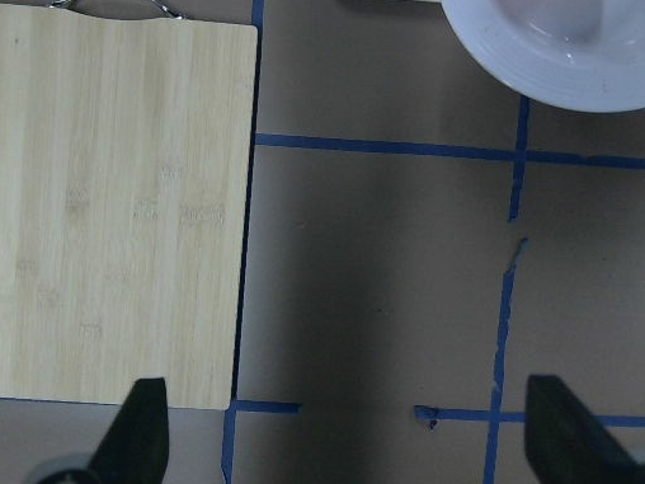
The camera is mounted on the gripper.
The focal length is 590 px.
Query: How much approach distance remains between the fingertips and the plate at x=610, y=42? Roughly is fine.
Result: 24 centimeters
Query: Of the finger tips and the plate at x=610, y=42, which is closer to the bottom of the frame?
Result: the finger tips
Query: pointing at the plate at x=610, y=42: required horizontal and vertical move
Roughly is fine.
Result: 19 centimeters right and 12 centimeters up
